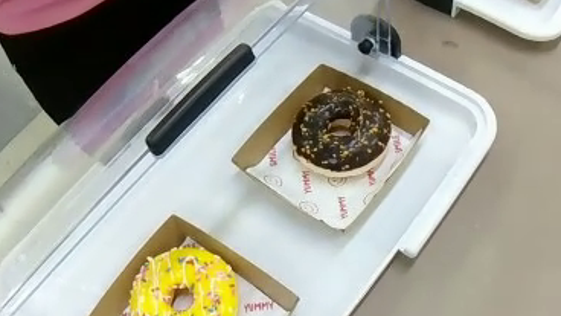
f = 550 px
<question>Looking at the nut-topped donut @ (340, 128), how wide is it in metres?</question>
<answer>0.093 metres</answer>
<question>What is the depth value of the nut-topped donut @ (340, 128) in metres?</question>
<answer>0.531 metres</answer>
